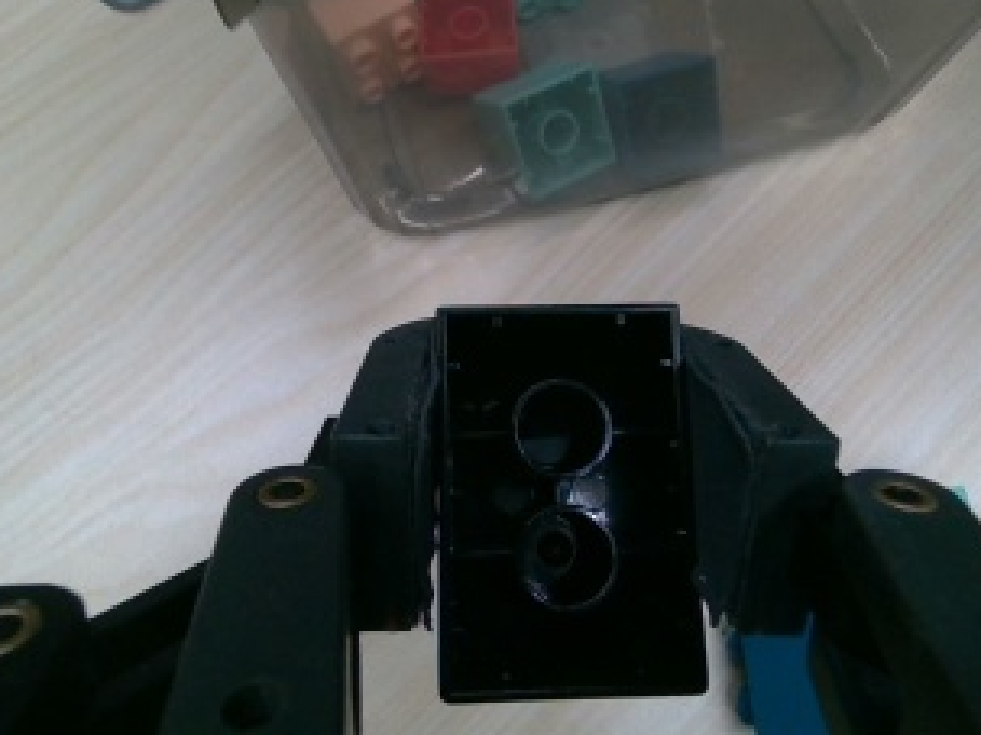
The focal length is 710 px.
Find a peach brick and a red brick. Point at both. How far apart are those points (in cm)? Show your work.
Peach brick: at (364, 33), depth: about 13.9 cm
Red brick: at (471, 33), depth: about 14.5 cm
Difference in the image plane: about 2.1 cm
Depth difference = 14.5 - 13.9 = 0.6 cm
Distance = sqrt(difference in the image plane^2 + depth difference^2) = sqrt(2.1^2 + 0.6^2) = 2.2 cm
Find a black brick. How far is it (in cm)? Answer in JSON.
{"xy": [568, 500], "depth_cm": 9.2}
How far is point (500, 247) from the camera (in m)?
0.23
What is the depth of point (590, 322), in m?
0.10
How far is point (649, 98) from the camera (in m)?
0.18
